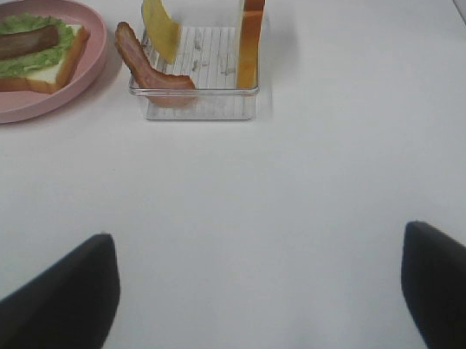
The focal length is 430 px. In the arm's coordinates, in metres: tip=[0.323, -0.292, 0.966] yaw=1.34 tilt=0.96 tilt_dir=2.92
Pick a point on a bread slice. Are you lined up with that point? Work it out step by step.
Bread slice: pixel (254, 17)
Going straight down, the gripper lands: below the picture
Offset right in the picture ≈ 0.005 m
Offset up in the picture ≈ 0.300 m
Picture right, in the arm's axes = (cos(yaw), sin(yaw)) = (cos(1.34), sin(1.34)) = (0.229, 0.973)
Picture up, in the arm's axes = (-sin(yaw), cos(yaw)) = (-0.973, 0.229)
Move = offset right × picture right + offset up × picture up = 0.005 × (0.229, 0.973) + 0.300 × (-0.973, 0.229) = (-0.291, 0.074) m
Target = tip + move = (0.323, -0.292) + (-0.291, 0.074) = (0.032, -0.218) m
Distance to move = √((-0.291)² + 0.074²) = 0.300 m
Lined up (within 0.02 m)? 0.300 ≥ 0.02, so no
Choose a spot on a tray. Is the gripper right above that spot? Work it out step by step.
Tray: pixel (197, 104)
Going straight down, the gripper lands: below the picture
Offset right in the picture ≈ -0.054 m
Offset up in the picture ≈ 0.251 m
Picture right, in the arm's axes = (cos(yaw), sin(yaw)) = (cos(1.34), sin(1.34)) = (0.229, 0.973)
Picture up, in the arm's axes = (-sin(yaw), cos(yaw)) = (-0.973, 0.229)
Move = offset right × picture right + offset up × picture up = -0.054 × (0.229, 0.973) + 0.251 × (-0.973, 0.229) = (-0.257, 0.005) m
Target = tip + move = (0.323, -0.292) + (-0.257, 0.005) = (0.066, -0.287) m
Distance to move = √((-0.257)² + 0.005²) = 0.257 m
Lined up (within 0.02 m)? 0.257 ≥ 0.02, so no
